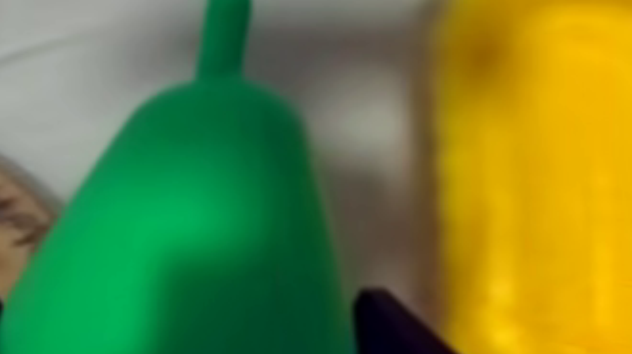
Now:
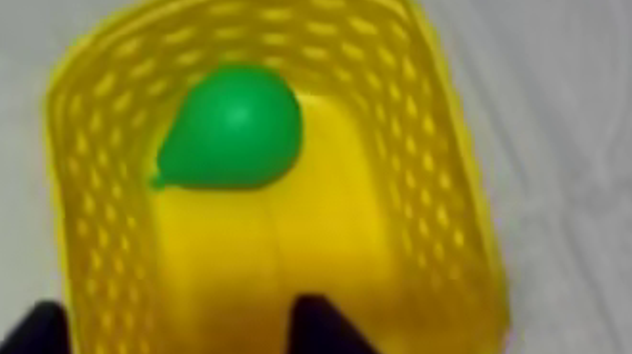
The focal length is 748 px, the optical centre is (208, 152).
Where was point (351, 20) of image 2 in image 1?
out of view
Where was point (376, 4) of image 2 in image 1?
out of view
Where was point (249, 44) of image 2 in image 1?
out of view
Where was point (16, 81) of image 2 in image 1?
out of view
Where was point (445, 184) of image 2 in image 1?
out of view
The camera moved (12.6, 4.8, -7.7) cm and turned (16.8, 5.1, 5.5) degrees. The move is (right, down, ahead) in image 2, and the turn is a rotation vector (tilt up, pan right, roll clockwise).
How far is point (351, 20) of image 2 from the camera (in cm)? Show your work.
Same point in image 1: out of view, so can't triangulate
Estimated depth ≈ 35.6 cm
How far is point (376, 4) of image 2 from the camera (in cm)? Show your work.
Same point in image 1: out of view, so can't triangulate
Estimated depth ≈ 33.6 cm
